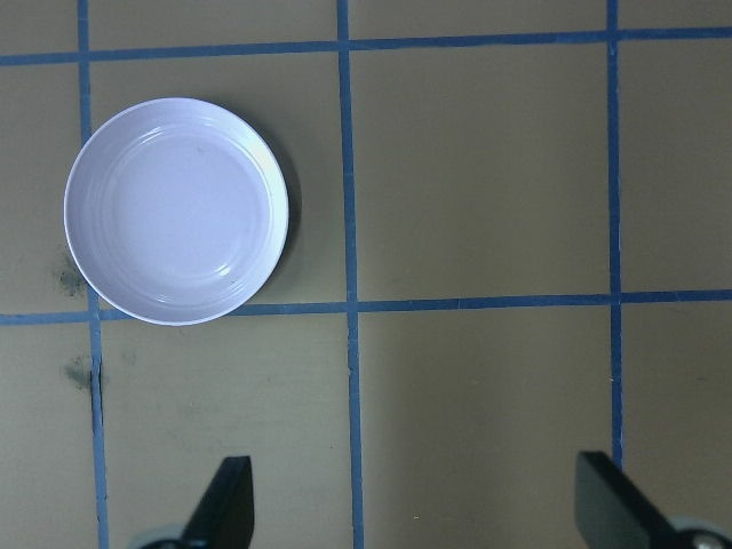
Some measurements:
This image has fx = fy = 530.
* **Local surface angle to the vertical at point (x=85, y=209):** 53°
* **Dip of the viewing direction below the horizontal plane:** 88°
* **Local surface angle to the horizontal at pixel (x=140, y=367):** 0°
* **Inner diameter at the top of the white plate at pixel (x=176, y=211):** 18.7cm
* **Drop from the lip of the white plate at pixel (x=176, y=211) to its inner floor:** 2.3cm
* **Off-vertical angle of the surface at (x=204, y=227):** 89°
